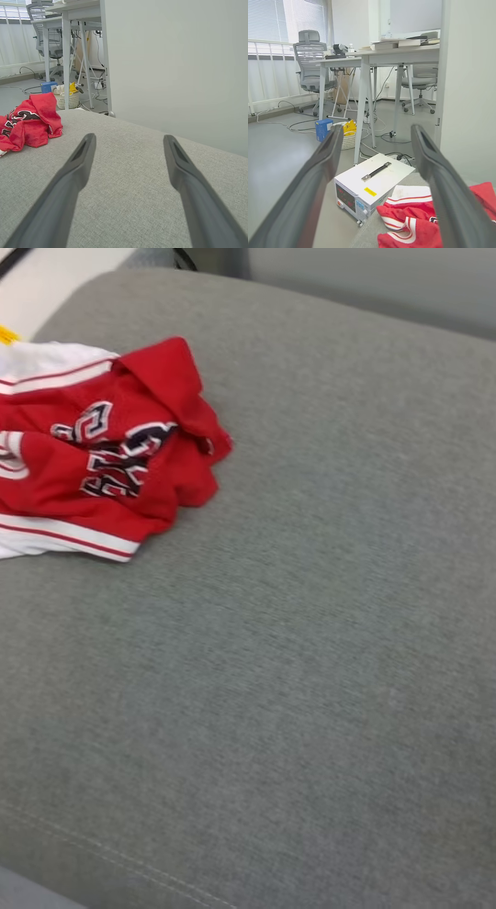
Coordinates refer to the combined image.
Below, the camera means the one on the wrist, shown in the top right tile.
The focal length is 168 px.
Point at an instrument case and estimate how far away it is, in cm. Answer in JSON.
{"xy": [374, 178], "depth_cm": 79.5}
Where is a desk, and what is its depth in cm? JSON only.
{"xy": [391, 53], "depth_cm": 87.4}
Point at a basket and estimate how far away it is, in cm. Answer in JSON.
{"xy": [349, 140], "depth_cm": 144.2}
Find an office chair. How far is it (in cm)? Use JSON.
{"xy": [309, 58], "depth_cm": 227.6}
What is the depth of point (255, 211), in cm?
85.8
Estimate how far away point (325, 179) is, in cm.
7.7
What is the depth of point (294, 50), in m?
2.232
